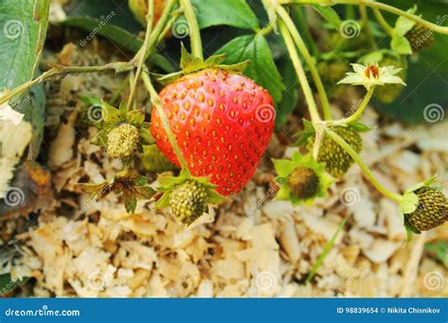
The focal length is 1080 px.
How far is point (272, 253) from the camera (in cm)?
35.7
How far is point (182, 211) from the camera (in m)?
0.291
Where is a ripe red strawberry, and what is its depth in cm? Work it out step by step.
Position in the image: (216, 126)
Endpoints: (179, 78), (253, 171)
Apparent size = sqrt((253 - 179)**2 + (171 - 78)**2) = 119 px
True size ~ 3.4 cm
Distance from the camera = focal length * true size / apparent size = 1080 * 3.4 / 119 = 30.9 cm
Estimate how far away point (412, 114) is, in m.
0.406
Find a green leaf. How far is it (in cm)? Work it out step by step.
Position in the image: (114, 38)
Endpoints: (69, 17), (172, 66)
Apparent size = sqrt((172 - 69)**2 + (66 - 17)**2) = 114 px
True size ~ 3.9 cm
Distance from the camera = focal length * true size / apparent size = 1080 * 3.9 / 114 = 36.9 cm
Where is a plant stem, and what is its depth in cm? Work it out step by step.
Position in the image: (307, 59)
Endpoints: (281, 6), (331, 117)
Apparent size = sqrt((331 - 281)**2 + (117 - 6)**2) = 122 px
True size ~ 3.7 cm
Distance from the camera = focal length * true size / apparent size = 1080 * 3.7 / 122 = 32.8 cm
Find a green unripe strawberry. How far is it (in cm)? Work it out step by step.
Position in the image: (336, 151)
Endpoints: (324, 162), (355, 130)
Apparent size = sqrt((355 - 324)**2 + (162 - 130)**2) = 45 px
True size ~ 1.4 cm
Distance from the camera = focal length * true size / apparent size = 1080 * 1.4 / 45 = 33.6 cm
